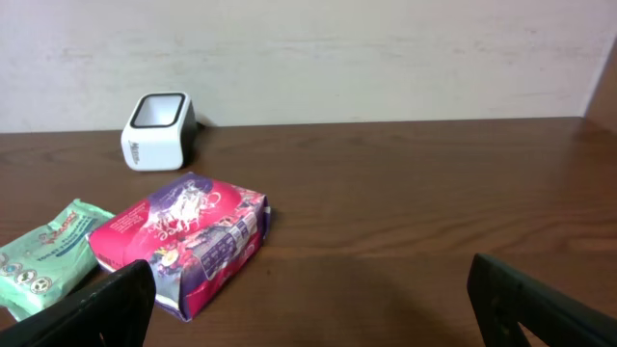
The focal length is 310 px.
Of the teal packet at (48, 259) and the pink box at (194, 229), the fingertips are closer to the pink box.
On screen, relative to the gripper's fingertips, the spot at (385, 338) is lower.
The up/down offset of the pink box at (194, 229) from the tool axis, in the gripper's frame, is 92 millimeters down.
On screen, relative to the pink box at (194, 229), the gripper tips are lower.
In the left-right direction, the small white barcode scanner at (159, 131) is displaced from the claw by 211 millimeters to the left.
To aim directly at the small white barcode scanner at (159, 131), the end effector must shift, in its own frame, down.
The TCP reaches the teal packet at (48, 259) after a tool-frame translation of 229 millimeters to the left, 113 millimeters down and 144 millimeters forward.
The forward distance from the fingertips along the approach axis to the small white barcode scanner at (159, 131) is 354 millimeters.
